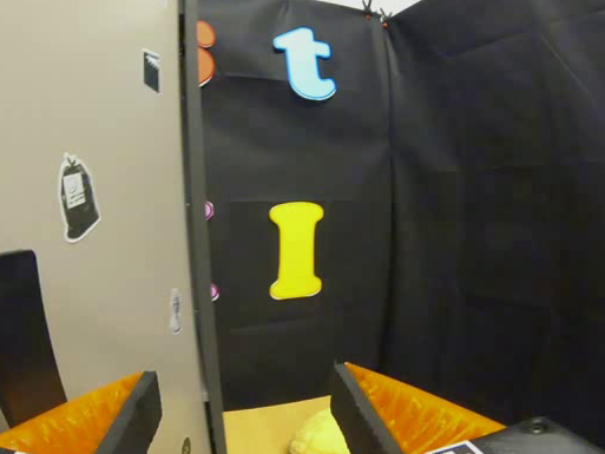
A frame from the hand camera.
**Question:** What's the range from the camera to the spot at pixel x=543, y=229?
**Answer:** The spot at pixel x=543, y=229 is at a depth of 67.7 cm.

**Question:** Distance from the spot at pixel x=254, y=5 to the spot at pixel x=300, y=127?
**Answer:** The straight-line distance between the spot at pixel x=300, y=127 and the spot at pixel x=254, y=5 is 41.6 cm.

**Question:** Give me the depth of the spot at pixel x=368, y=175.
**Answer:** The spot at pixel x=368, y=175 is at a depth of 100.6 cm.

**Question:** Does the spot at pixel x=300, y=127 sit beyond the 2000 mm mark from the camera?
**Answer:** no

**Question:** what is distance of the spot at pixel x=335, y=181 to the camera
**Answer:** In this image, the depth of the spot at pixel x=335, y=181 is roughly 97.0 cm.

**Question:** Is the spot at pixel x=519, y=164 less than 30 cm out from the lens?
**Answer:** no

